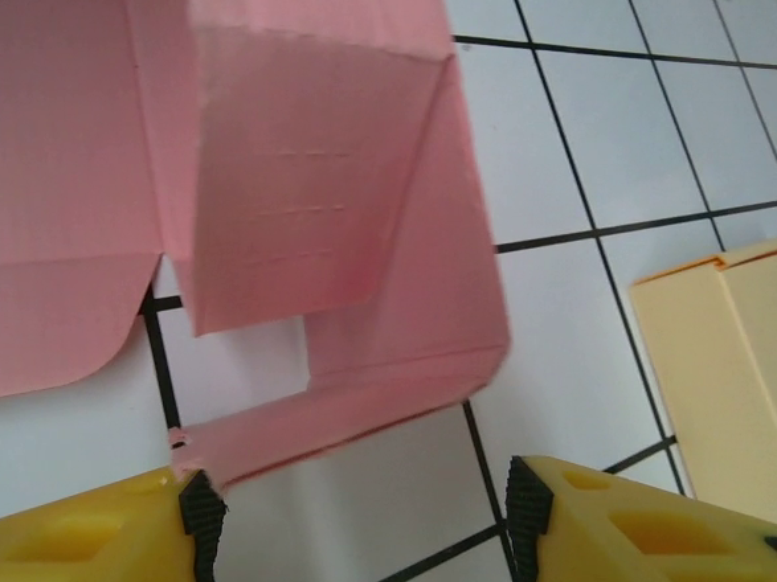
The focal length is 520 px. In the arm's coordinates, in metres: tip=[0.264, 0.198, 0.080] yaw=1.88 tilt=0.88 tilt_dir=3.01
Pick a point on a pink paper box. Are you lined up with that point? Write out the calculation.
Pink paper box: pixel (254, 126)
Where the gripper would land if lowered straight down: (253, 481)
Offset right in the picture ≈ -0.030 m
Offset up in the picture ≈ 0.050 m
Picture right, in the arm's axes = (cos(yaw), sin(yaw)) = (cos(1.88), sin(1.88)) = (-0.304, 0.953)
Picture up, in the arm's axes = (-sin(yaw), cos(yaw)) = (-0.953, -0.304)
Move = offset right × picture right + offset up × picture up = -0.030 × (-0.304, 0.953) + 0.050 × (-0.953, -0.304) = (-0.039, -0.044) m
Target = tip + move = (0.264, 0.198) + (-0.039, -0.044) = (0.225, 0.154) m
Distance to move = √((-0.039)² + (-0.044)²) = 0.059 m
Lined up (within 0.02 m)? 0.059 ≥ 0.02, so no
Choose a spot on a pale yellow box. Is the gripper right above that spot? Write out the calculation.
Pale yellow box: pixel (707, 311)
Where the gripper would land if lowered straight down: (253, 481)
Offset right in the picture ≈ 0.179 m
Offset up in the picture ≈ 0.062 m
Picture right, in the arm's axes = (cos(yaw), sin(yaw)) = (cos(1.88), sin(1.88)) = (-0.304, 0.953)
Picture up, in the arm's axes = (-sin(yaw), cos(yaw)) = (-0.953, -0.304)
Move = offset right × picture right + offset up × picture up = 0.179 × (-0.304, 0.953) + 0.062 × (-0.953, -0.304) = (-0.114, 0.152) m
Target = tip + move = (0.264, 0.198) + (-0.114, 0.152) = (0.150, 0.350) m
Distance to move = √((-0.114)² + 0.152²) = 0.190 m
Lined up (within 0.02 m)? 0.190 ≥ 0.02, so no
